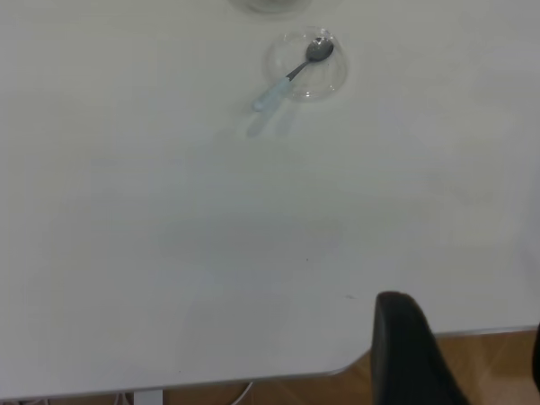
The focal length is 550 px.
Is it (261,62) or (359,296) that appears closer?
(359,296)

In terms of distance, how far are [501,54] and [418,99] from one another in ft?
0.37

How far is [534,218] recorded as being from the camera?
50.6cm

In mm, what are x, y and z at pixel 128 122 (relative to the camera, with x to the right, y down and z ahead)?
(-138, -78, 537)

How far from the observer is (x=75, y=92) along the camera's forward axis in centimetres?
54.9

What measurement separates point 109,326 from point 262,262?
0.14 m

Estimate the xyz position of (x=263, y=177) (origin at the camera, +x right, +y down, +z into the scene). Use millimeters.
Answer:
(-6, -24, 515)

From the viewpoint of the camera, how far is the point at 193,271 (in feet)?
1.55

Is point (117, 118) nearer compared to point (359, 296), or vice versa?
point (359, 296)

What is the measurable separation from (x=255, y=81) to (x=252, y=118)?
0.05 m

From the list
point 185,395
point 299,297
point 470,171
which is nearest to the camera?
point 299,297

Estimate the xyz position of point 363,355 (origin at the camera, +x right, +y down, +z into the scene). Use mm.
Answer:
(75, 124, 446)

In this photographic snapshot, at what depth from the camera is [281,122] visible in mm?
543

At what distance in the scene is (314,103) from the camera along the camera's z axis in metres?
0.56

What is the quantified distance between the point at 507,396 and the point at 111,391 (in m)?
1.21

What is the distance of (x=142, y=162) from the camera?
0.52 m

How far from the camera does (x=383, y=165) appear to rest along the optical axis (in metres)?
0.53

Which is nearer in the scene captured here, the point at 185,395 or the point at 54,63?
the point at 54,63

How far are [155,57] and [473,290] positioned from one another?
1.253ft

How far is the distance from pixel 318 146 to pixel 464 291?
0.610 ft

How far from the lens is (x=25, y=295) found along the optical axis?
45.8 cm

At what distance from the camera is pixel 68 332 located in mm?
446

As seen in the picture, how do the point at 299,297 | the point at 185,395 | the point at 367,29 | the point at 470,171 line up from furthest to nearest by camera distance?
the point at 185,395 > the point at 367,29 > the point at 470,171 > the point at 299,297
